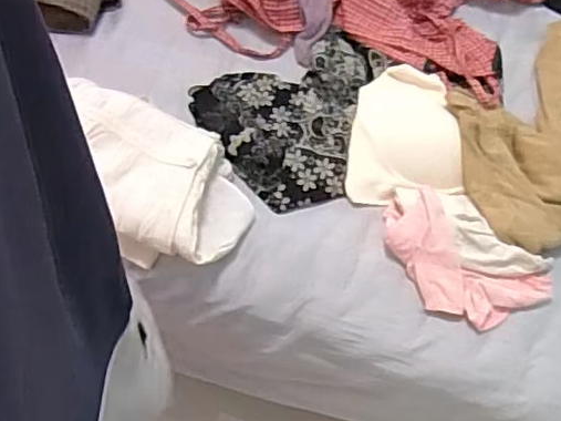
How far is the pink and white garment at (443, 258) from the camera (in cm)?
78.6
